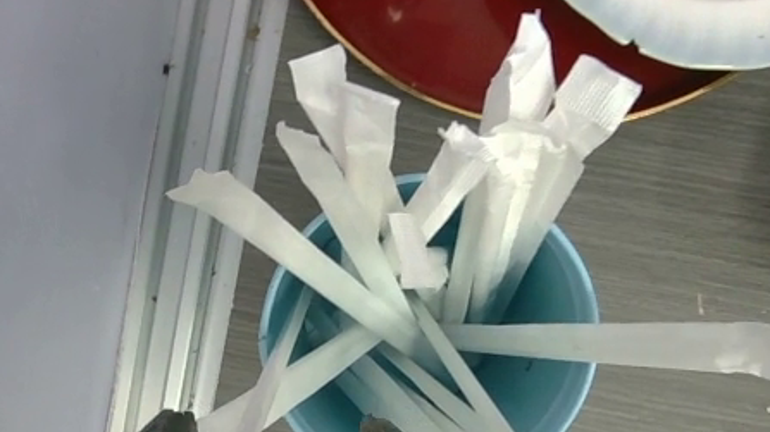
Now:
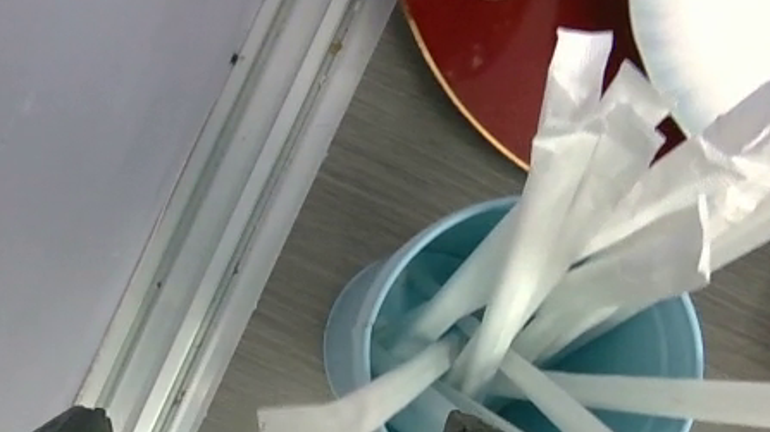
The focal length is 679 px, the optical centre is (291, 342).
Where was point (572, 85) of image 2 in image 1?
[323, 100]
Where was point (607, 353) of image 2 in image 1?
[533, 293]
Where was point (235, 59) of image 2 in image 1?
[167, 69]
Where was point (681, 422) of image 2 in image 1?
[588, 366]
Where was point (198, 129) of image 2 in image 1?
[151, 147]
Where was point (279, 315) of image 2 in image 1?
[257, 307]
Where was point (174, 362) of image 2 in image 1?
[178, 370]
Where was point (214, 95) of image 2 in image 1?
[156, 110]
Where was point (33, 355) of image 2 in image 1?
[36, 402]
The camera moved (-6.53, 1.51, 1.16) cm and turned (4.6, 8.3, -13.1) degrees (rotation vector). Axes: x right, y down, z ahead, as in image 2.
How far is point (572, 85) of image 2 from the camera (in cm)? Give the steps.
Same point in image 1: (323, 100)
Lens distortion: small
Corrected for the turn = (323, 100) rotated by (-4.6, -8.3, 13.1) degrees = (272, 162)
Parallax in x = 272 - 572 = -300 px
Pixels from centre = 272 - 291 = -19 px
Depth = (focal length · move right - pixels from centre · move ahead) / parallax = (679 · (-6.53) - (-19) · 1.16) / (-300) = (-4433.87 - (-22.04)) / (-300) = -4411.83 / (-300) = 14.7 cm
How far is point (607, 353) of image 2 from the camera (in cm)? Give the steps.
Same point in image 1: (533, 293)
Lens distortion: small
Corrected for the turn = (533, 293) rotated by (-4.6, -8.3, 13.1) degrees = (426, 391)
Parallax in x = 426 - 607 = -181 px
Pixels from centre = 426 - 291 = 135 px
Depth = (focal length · move right - pixels from centre · move ahead) / parallax = (679 · (-6.53) - 135 · 1.16) / (-181) = (-4433.87 - 156.6) / (-181) = -4590.47 / (-181) = 25.4 cm
